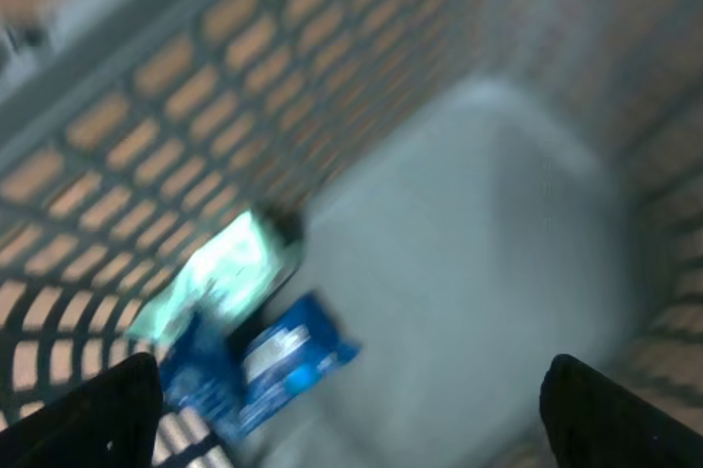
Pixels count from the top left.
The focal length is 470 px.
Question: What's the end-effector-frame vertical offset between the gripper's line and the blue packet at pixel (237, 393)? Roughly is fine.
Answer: down: 18cm

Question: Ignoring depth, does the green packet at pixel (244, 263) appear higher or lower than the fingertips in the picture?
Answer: higher

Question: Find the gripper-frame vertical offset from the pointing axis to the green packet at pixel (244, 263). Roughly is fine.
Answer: down: 10cm

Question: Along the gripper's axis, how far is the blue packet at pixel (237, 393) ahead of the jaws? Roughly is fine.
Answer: around 17cm

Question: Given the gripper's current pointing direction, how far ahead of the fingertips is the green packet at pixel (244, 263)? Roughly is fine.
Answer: around 21cm

